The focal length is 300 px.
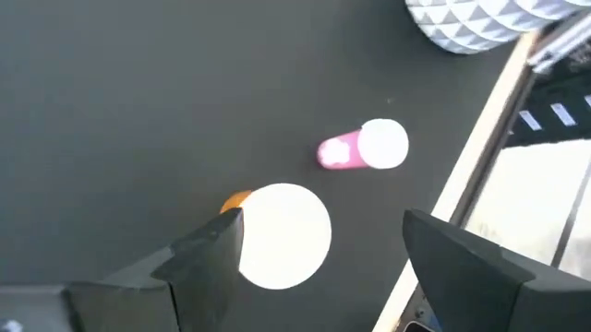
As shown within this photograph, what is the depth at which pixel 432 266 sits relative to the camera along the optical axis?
0.086m

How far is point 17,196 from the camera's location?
0.148m

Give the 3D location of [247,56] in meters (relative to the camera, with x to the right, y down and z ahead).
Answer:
(-0.034, -0.075, 0.199)

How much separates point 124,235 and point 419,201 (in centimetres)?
21.6

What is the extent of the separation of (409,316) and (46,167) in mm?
260

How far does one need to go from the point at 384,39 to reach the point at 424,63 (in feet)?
0.146

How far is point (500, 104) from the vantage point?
11.52 inches

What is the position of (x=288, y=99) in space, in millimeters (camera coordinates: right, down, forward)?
(-7, -49, 209)

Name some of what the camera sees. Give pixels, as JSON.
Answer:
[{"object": "white cap", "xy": [284, 234]}]

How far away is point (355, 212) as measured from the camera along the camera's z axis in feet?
0.738

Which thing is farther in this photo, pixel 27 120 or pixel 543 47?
pixel 543 47

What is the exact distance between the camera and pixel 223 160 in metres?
0.189

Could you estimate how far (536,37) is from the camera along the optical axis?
1.035 ft

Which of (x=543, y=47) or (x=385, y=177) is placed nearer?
(x=385, y=177)

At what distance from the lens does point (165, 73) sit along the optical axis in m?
0.178

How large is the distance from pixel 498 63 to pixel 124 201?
0.348m

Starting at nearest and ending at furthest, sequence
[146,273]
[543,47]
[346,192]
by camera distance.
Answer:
1. [146,273]
2. [346,192]
3. [543,47]

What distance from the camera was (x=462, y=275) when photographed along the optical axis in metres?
0.074
